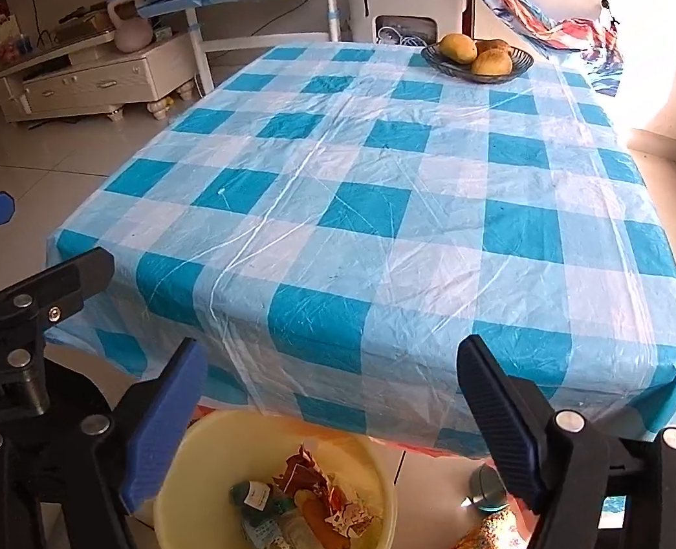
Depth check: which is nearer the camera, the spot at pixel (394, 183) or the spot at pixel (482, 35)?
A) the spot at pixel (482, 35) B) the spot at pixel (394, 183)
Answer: B
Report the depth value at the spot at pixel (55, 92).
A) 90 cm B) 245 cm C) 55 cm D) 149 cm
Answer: D
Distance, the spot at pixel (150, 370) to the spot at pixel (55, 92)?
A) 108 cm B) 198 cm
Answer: B
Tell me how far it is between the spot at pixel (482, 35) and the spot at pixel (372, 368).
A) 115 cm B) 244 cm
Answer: A
